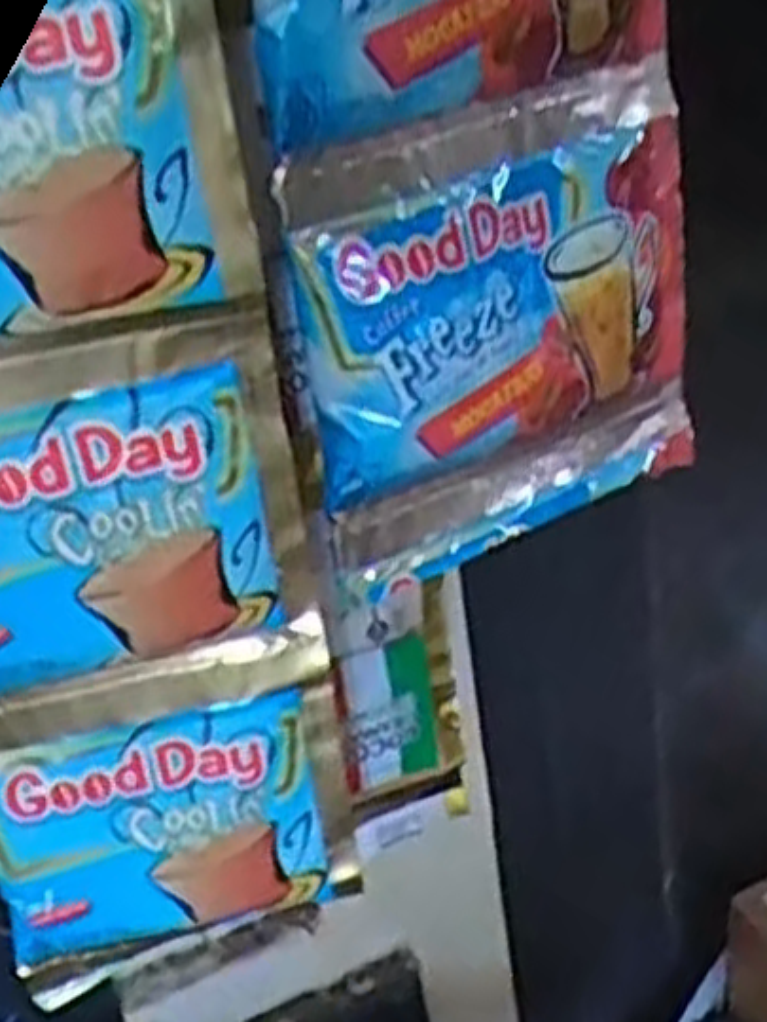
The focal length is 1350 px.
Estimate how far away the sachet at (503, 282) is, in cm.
33.3
